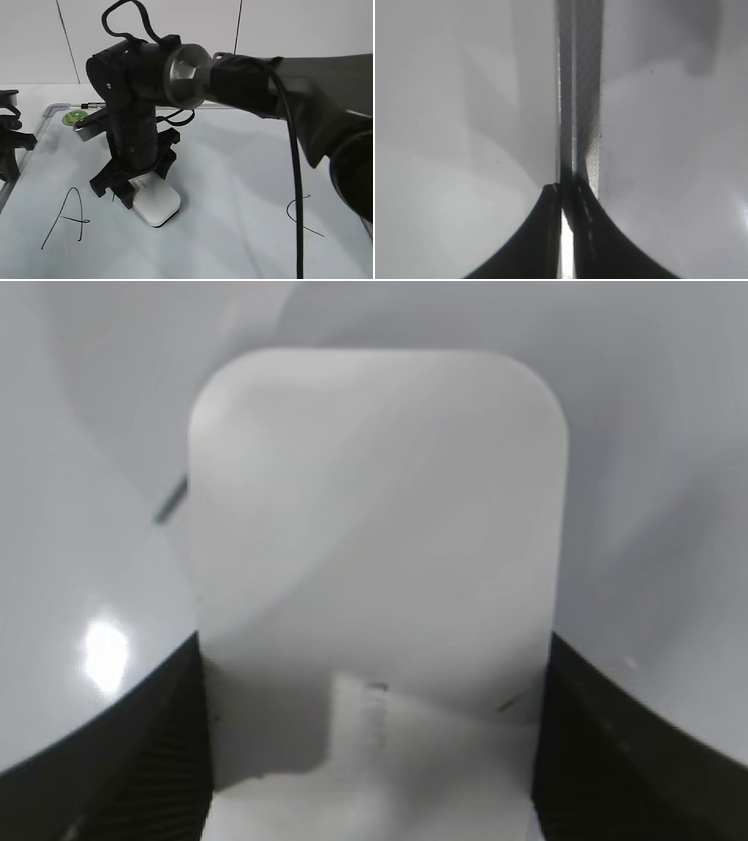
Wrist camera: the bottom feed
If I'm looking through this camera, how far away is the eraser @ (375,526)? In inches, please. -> approximately 3.6 inches
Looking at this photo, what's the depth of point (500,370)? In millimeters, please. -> approximately 88 millimeters
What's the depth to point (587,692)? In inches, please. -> approximately 3.4 inches
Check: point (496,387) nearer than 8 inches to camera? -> yes
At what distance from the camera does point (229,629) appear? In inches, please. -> approximately 3.8 inches
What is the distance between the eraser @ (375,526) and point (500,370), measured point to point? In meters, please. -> approximately 0.031 meters
